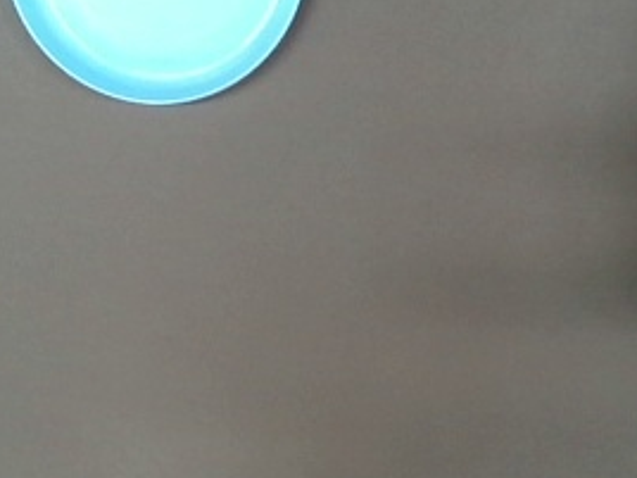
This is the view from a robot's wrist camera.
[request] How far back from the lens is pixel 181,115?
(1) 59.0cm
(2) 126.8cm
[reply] (1)
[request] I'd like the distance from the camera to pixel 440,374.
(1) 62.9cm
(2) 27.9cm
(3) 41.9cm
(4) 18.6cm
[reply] (1)
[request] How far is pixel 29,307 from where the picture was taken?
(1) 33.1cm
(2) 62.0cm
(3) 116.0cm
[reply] (2)
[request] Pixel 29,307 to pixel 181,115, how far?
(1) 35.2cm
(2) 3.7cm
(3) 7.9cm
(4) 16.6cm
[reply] (4)
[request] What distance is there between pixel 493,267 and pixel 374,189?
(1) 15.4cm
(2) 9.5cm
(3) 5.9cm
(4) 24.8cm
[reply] (2)
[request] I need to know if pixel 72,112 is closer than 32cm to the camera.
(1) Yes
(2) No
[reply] (2)
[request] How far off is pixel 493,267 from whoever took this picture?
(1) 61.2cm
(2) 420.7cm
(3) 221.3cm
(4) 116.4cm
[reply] (1)
